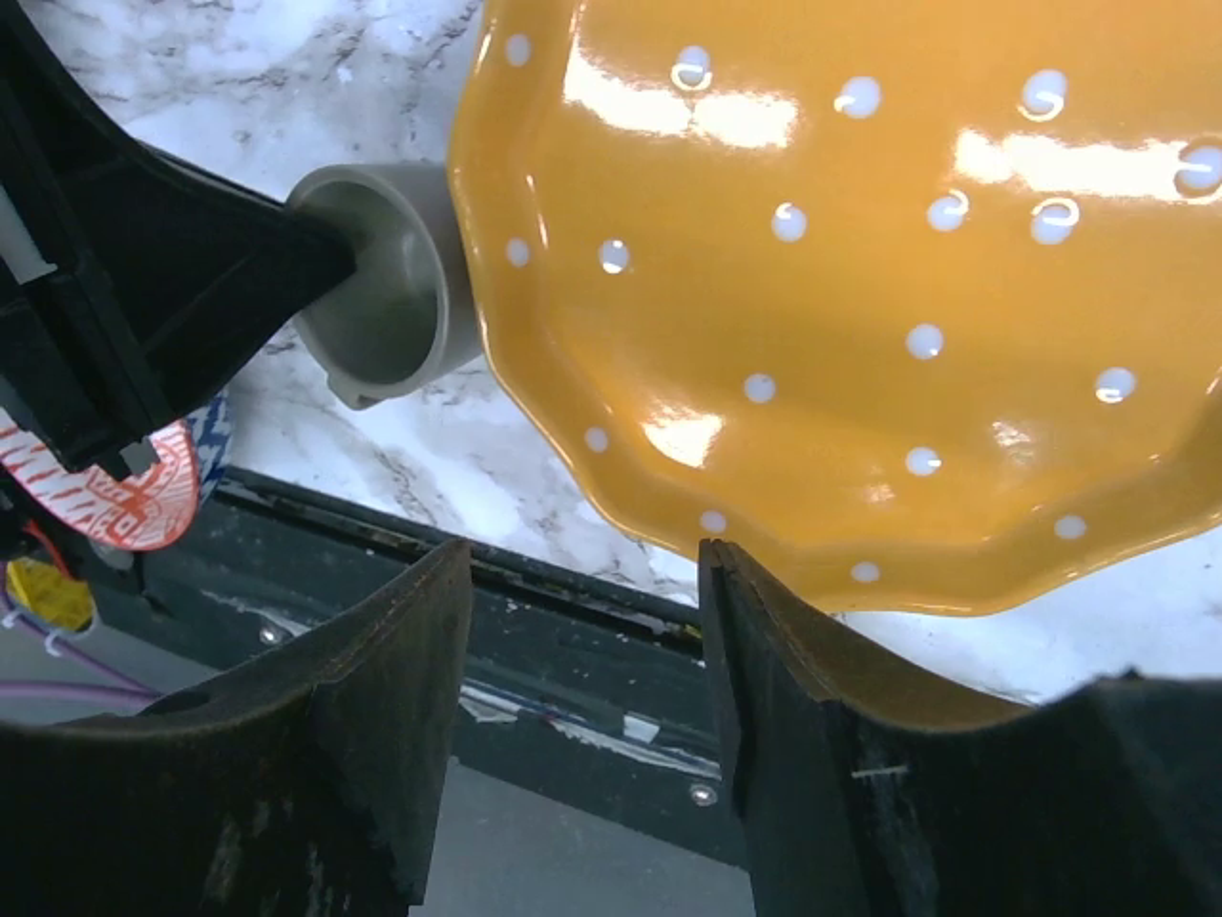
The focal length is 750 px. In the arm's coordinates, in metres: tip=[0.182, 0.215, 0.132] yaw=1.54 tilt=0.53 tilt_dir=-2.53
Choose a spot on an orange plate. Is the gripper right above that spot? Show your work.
Orange plate: pixel (846, 281)
Where the gripper would land: (674, 435)
Offset right in the picture ≈ 0.040 m
Offset up in the picture ≈ 0.043 m
Picture right, in the arm's axes = (cos(yaw), sin(yaw)) = (cos(1.54), sin(1.54)) = (0.031, 1.000)
Picture up, in the arm's axes = (-sin(yaw), cos(yaw)) = (-1.000, 0.031)
Move = offset right × picture right + offset up × picture up = 0.040 × (0.031, 1.000) + 0.043 × (-1.000, 0.031) = (-0.042, 0.041) m
New position = tip + move = (0.182, 0.215) + (-0.042, 0.041) = (0.140, 0.256) m
Length of the move = √((-0.042)² + 0.041²) = 0.059 m
Lined up (within 0.02 m)? 0.059 ≥ 0.02, so no
